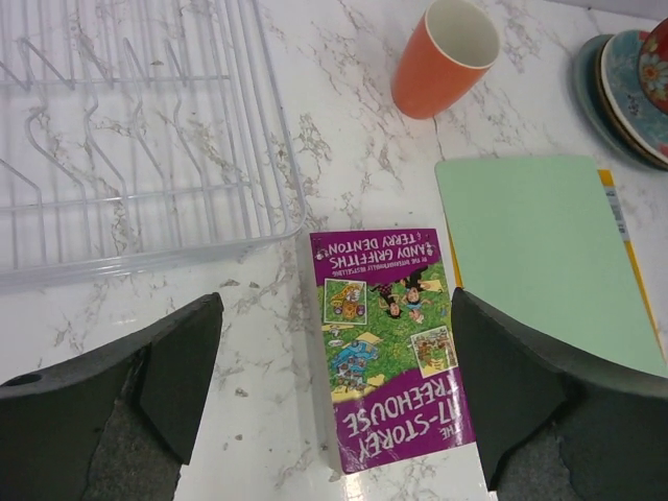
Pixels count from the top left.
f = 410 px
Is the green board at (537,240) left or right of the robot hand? Confirmed: right.
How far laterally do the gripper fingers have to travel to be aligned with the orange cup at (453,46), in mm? 119 mm to the right.
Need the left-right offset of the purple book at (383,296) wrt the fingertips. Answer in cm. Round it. Around 4 cm to the right.
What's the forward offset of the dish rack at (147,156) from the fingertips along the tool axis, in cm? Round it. Something like 22 cm.
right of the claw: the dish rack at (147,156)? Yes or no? no
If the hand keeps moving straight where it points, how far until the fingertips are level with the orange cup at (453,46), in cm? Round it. The orange cup at (453,46): 35 cm.
